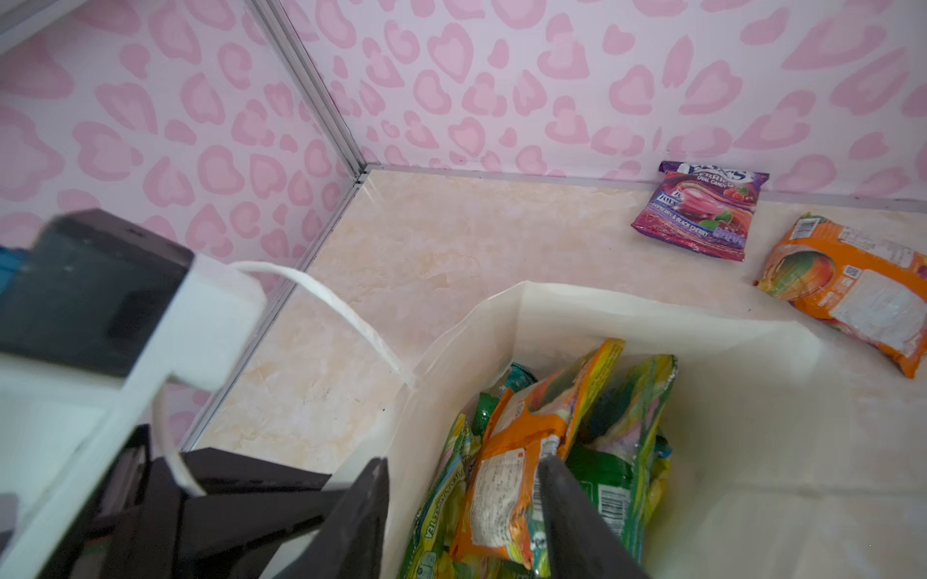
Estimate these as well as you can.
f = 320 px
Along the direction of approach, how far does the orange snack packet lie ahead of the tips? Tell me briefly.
Approx. 0.092 m.
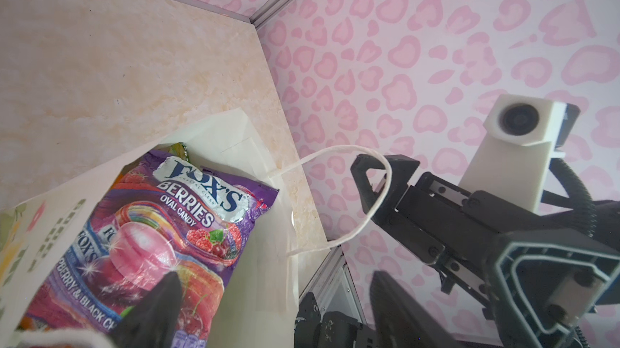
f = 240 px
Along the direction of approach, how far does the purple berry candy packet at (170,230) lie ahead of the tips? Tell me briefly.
Approx. 0.071 m.
